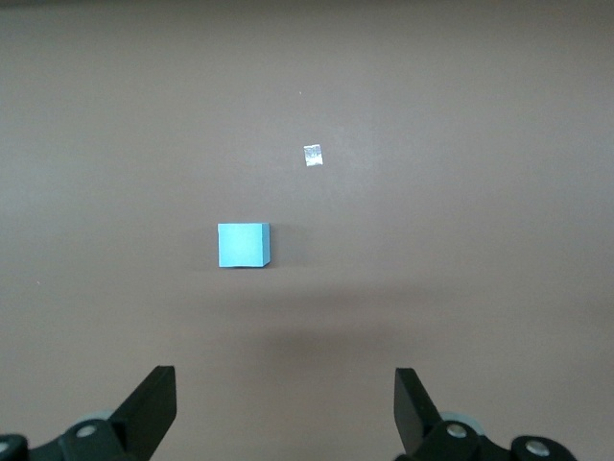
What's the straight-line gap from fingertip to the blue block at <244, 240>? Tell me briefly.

The blue block at <244, 240> is located 0.348 m from the end effector's fingertips.

